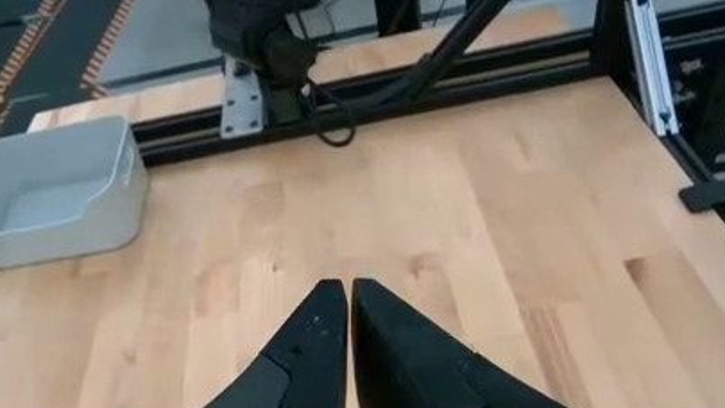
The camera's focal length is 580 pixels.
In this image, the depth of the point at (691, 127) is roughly 743 millimeters.
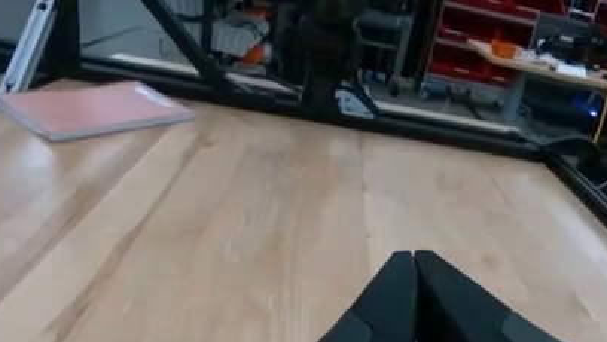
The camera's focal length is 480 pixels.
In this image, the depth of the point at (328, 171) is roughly 563 millimeters.
